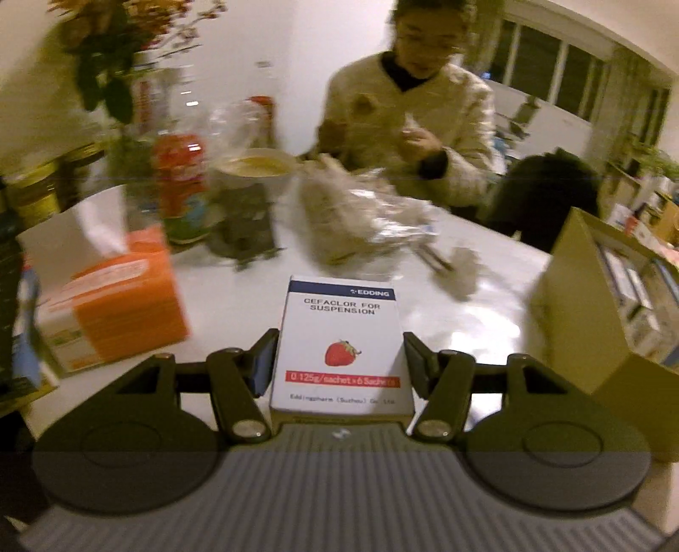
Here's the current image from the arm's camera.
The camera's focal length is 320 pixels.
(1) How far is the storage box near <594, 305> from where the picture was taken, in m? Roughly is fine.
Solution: 0.21 metres
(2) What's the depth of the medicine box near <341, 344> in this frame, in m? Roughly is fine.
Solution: 0.13 metres
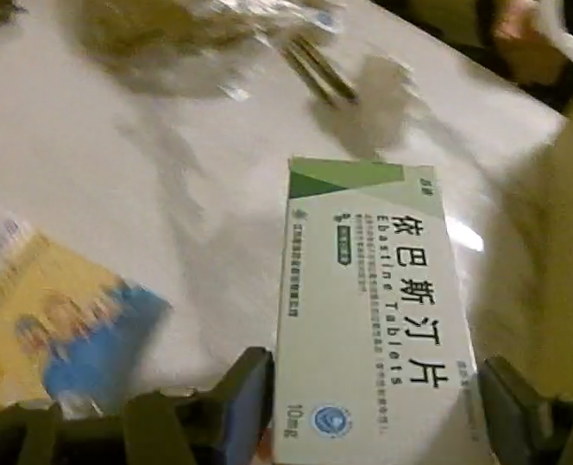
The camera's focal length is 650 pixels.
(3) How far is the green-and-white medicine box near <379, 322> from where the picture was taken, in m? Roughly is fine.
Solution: 0.16 metres
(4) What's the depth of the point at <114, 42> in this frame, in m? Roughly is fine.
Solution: 0.33 metres
